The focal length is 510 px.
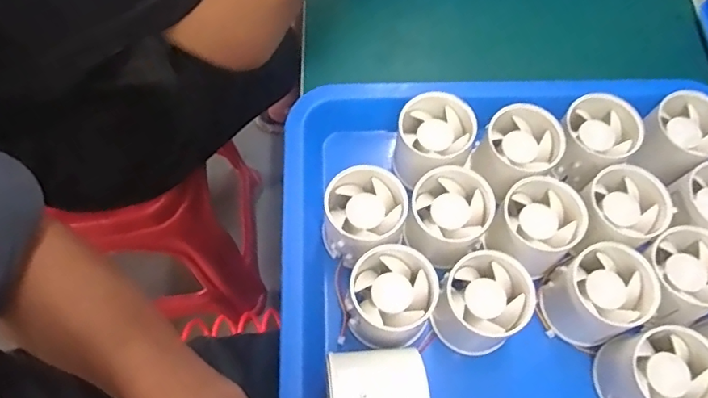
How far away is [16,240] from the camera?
29.4cm

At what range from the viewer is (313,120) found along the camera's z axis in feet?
1.225

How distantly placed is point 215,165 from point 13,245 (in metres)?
0.970

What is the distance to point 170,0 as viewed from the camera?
335mm

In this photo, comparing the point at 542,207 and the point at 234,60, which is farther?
the point at 234,60

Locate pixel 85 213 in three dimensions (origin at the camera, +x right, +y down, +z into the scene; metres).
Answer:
(-0.338, 0.019, 0.660)

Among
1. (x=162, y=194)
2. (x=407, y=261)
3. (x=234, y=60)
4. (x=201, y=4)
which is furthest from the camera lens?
(x=162, y=194)

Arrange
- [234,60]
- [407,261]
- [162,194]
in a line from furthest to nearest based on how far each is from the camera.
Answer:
[162,194] → [234,60] → [407,261]

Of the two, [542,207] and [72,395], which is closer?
[542,207]

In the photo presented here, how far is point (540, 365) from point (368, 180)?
0.174m

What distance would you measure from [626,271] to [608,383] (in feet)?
0.228

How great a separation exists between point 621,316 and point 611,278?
0.024m

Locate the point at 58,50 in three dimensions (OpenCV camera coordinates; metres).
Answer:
(-0.193, -0.097, 0.345)

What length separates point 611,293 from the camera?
1.001ft

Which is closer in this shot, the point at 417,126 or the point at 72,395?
the point at 417,126

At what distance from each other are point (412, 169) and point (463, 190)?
0.038 meters

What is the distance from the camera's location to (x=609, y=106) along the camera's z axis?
1.163ft

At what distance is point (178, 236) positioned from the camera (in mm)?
731

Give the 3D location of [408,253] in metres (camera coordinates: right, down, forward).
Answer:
(0.033, 0.033, 0.305)

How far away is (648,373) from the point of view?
28.4cm

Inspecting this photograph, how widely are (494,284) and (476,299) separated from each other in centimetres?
1.4

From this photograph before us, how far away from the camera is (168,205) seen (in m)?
0.701

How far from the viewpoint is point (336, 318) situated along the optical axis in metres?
0.331
